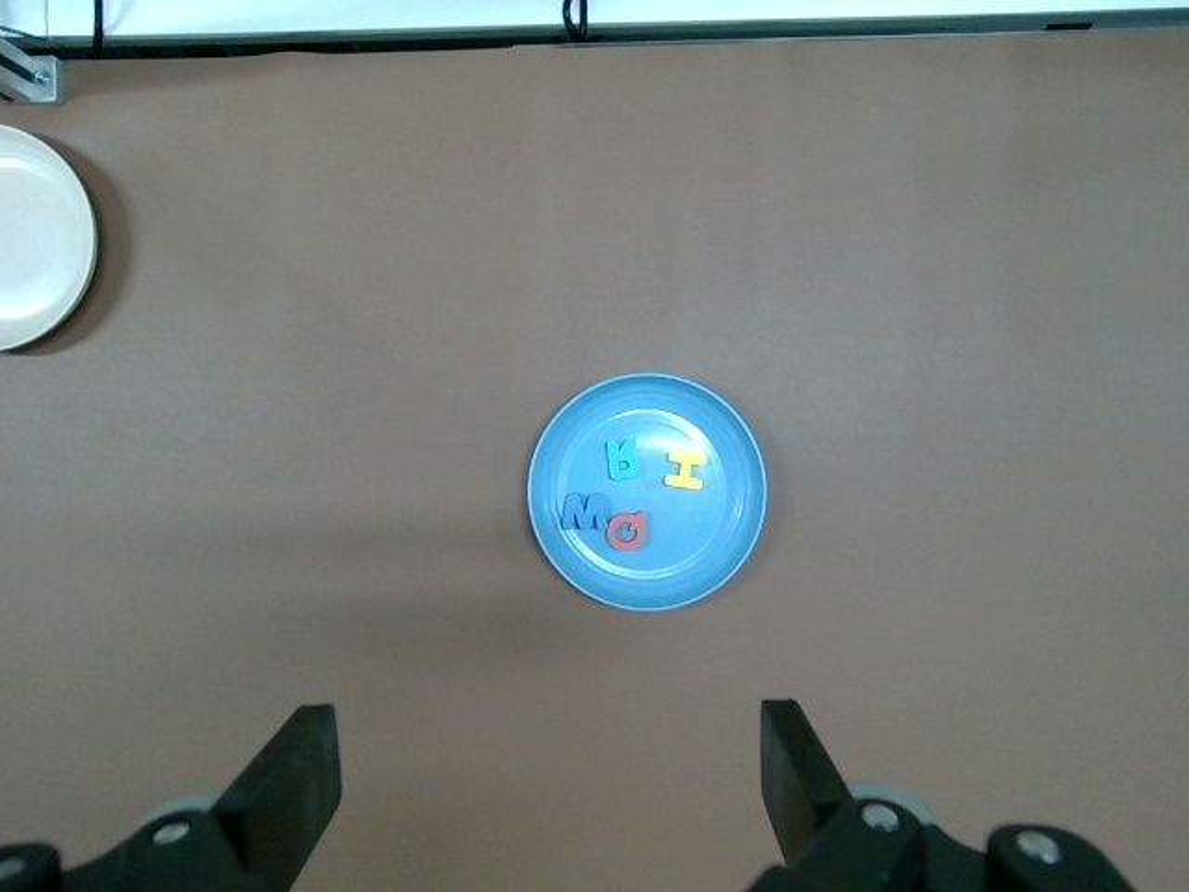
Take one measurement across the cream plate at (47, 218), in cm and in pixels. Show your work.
Physical span ≈ 16.4 cm
Edges: (48, 147), (48, 331)
Span in the image = 331 − 147 = 184 px
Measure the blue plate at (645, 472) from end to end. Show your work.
Physical span ≈ 19.8 cm
Edges: (528, 492), (766, 492)
Span in the image = 766 − 528 = 238 px
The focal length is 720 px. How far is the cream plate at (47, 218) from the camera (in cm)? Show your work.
Depth = focal length × physical span / span in the image = 720 × 16.4 / 184 = 64.2 cm
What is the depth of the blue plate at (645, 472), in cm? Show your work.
Depth = focal length × physical span / span in the image = 720 × 19.8 / 238 = 59.9 cm
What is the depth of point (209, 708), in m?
0.641
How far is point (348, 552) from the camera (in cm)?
63.4
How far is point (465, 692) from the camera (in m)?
0.629
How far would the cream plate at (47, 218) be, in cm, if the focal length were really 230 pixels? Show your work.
Depth = focal length × physical span / span in the image = 230 × 16.4 / 184 = 20.5 cm
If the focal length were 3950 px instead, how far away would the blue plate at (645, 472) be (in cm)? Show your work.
Depth = focal length × physical span / span in the image = 3950 × 19.8 / 238 = 328.6 cm
